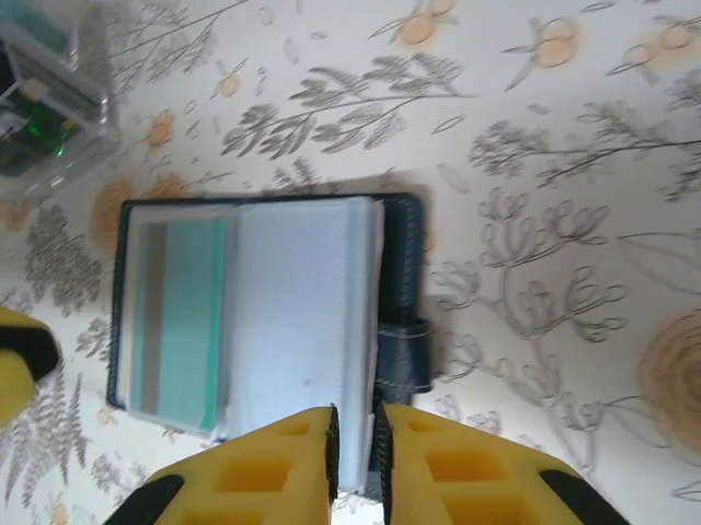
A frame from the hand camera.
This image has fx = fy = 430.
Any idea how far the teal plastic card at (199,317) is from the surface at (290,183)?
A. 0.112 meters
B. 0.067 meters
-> B.
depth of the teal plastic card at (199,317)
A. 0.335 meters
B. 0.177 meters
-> B.
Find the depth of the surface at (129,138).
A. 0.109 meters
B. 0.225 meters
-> B.
